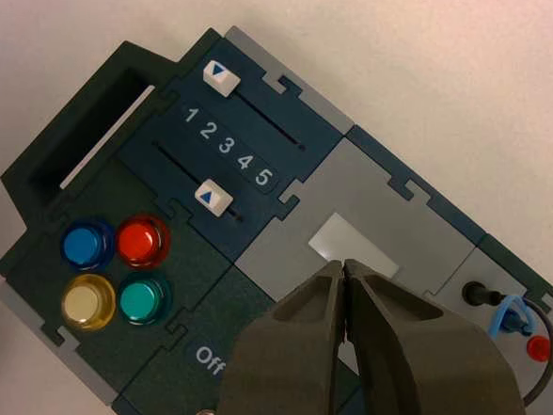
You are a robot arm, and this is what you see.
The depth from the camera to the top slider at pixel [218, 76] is 233 mm.
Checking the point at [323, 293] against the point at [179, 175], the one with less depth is the point at [323, 293].
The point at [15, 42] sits 374 mm from the camera.
